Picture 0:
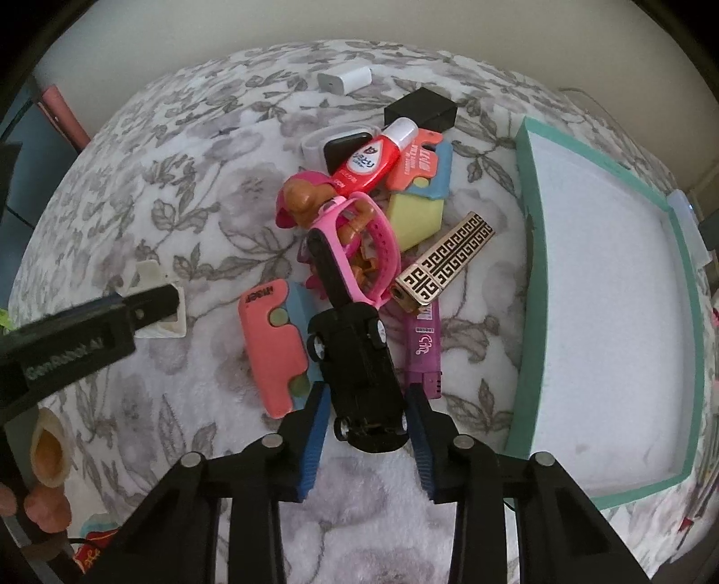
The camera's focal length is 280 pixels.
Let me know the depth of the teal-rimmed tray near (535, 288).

13.8 cm

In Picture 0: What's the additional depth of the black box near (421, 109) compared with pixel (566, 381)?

3.7 cm

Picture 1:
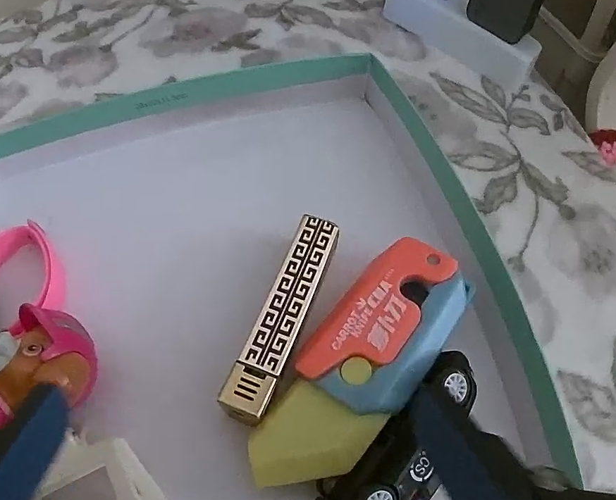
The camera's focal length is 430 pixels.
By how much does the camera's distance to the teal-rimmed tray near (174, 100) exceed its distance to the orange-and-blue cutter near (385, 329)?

5.7 cm

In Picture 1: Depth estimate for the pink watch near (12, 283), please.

16.4 cm

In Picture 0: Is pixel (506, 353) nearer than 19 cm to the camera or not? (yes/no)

yes

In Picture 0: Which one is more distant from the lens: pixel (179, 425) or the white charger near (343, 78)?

the white charger near (343, 78)

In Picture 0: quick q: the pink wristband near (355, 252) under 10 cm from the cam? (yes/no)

no

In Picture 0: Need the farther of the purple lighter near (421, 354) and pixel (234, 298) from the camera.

pixel (234, 298)

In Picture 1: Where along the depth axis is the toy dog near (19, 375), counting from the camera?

11.4 cm

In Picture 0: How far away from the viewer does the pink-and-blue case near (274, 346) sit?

13.2 cm

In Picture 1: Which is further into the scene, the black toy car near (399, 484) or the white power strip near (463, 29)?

the white power strip

